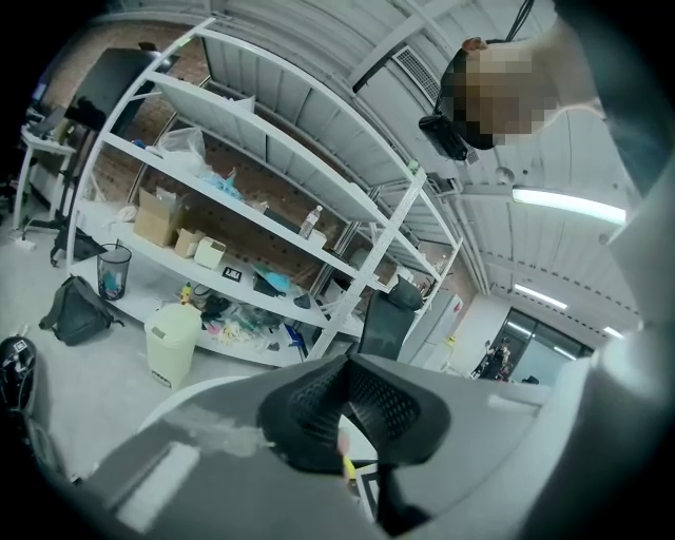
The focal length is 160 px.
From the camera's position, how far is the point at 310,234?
922 mm

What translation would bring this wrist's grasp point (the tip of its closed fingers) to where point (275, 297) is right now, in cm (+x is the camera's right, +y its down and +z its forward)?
(-42.0, 10.6, 84.8)

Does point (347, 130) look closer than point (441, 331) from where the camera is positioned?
Yes

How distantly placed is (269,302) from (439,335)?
2291 millimetres

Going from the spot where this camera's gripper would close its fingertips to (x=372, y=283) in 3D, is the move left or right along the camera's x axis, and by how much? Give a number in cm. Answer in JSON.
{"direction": "right", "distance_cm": 22.3}

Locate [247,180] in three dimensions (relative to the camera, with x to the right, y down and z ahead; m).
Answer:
(-0.771, -0.759, 1.092)

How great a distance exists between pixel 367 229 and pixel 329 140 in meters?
0.850

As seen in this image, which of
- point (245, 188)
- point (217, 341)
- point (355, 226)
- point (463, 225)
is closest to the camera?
point (217, 341)

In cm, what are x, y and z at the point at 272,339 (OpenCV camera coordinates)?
(-54.4, 52.9, 115.6)

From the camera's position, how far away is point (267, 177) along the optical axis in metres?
1.147

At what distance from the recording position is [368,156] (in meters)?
1.044

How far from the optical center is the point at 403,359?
6.584 ft

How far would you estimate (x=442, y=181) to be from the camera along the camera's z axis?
5.506 feet

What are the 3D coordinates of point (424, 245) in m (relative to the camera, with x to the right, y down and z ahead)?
(1.231, -0.408, 2.174)

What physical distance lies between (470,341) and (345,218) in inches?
174.94

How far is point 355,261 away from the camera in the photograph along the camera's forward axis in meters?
1.534

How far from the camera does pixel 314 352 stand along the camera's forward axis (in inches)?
43.48

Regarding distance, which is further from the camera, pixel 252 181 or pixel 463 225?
pixel 463 225

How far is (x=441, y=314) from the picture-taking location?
75.53 inches

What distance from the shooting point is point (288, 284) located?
3.332 ft

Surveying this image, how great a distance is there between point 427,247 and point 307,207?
6.042 ft

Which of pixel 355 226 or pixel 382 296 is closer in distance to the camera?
pixel 382 296

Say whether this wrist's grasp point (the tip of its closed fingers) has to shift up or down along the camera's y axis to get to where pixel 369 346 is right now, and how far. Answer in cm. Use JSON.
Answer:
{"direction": "down", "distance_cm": 35.9}

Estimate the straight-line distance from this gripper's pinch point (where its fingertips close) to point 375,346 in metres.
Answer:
0.878

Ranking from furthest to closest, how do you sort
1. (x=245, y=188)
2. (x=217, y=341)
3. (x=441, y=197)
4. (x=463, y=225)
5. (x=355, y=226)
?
(x=463, y=225), (x=441, y=197), (x=355, y=226), (x=245, y=188), (x=217, y=341)

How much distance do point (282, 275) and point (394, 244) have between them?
1003 millimetres

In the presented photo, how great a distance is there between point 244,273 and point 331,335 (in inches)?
29.77
